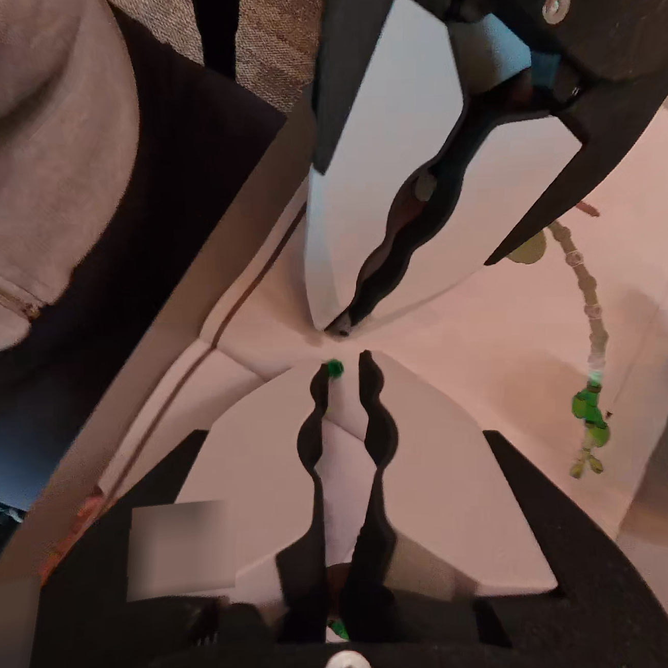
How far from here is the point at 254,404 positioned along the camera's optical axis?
10.1 cm

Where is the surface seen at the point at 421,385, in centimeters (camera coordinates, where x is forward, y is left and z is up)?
(10.8, -2.3, -1.4)

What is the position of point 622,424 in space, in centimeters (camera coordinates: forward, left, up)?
(15.9, -11.7, -3.7)

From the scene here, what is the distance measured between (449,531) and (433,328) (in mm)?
107

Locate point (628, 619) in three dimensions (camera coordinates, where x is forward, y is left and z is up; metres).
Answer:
(0.052, -0.042, -0.041)

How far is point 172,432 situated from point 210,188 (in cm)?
20.7

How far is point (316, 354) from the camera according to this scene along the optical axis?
16.1 centimetres

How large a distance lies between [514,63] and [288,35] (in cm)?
110.0

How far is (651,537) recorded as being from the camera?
14.8cm

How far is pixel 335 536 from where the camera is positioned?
0.144 m

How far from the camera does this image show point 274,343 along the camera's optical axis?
161mm

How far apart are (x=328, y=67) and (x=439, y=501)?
3.92 inches

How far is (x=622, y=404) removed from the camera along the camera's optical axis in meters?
0.161

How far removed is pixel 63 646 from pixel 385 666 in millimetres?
44

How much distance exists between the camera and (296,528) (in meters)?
0.068

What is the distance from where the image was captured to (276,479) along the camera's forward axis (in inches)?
3.09

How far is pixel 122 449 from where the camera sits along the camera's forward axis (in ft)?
0.486
